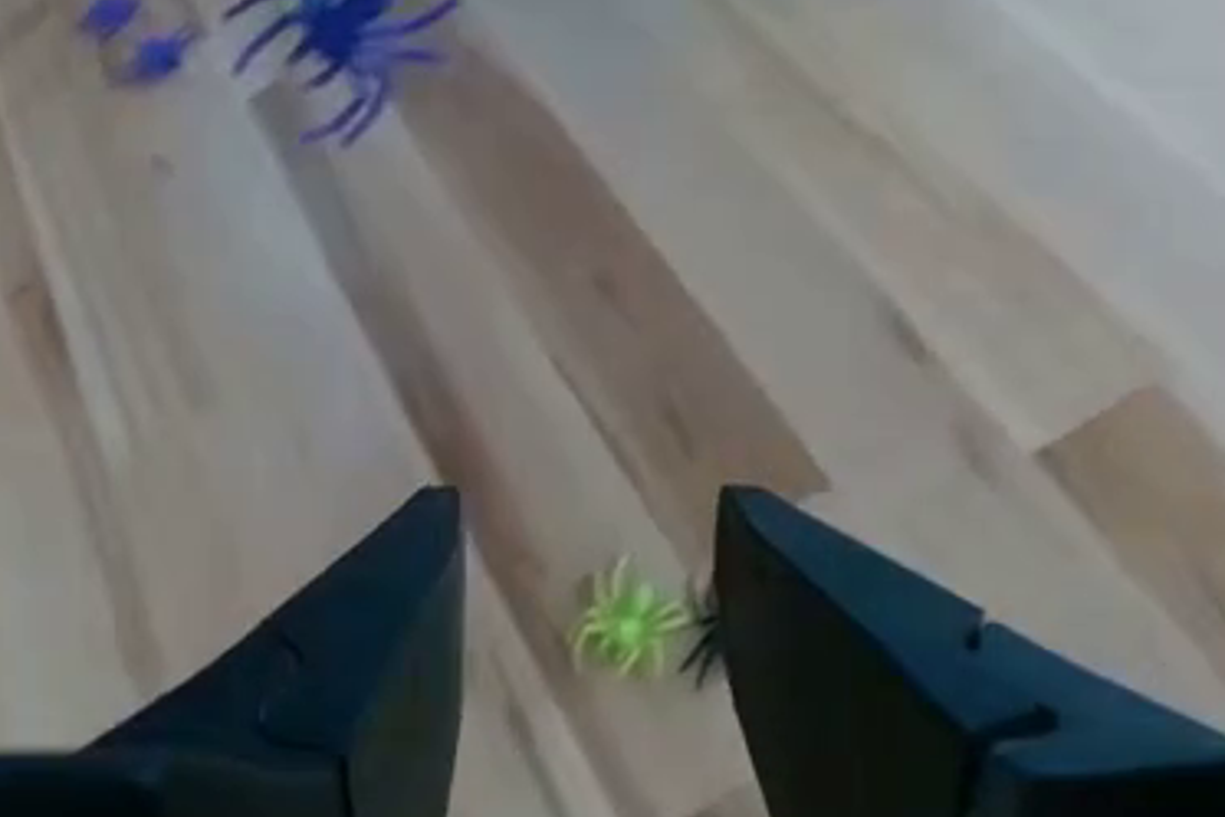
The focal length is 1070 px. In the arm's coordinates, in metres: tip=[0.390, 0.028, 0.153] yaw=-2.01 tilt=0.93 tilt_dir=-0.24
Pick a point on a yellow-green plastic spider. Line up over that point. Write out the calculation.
Yellow-green plastic spider: pixel (632, 615)
Going straight down, the gripper lands at: (733, 780)
Offset right in the image ≈ -0.021 m
Offset up in the image ≈ 0.039 m
Image right, in the arm's axes = (cos(yaw), sin(yaw)) = (cos(-2.01), sin(-2.01)) = (-0.425, -0.905)
Image up, in the arm's axes = (-sin(yaw), cos(yaw)) = (0.905, -0.425)
Move = offset right × image right + offset up × image up = -0.021 × (-0.425, -0.905) + 0.039 × (0.905, -0.425) = (0.044, 0.002) m
Target = tip + move = (0.390, 0.028) + (0.044, 0.002) = (0.434, 0.030) m
Distance to move = √(0.044² + 0.002²) = 0.044 m
Lined up to begin with (within 0.02 m)? 0.044 ≥ 0.02, so no
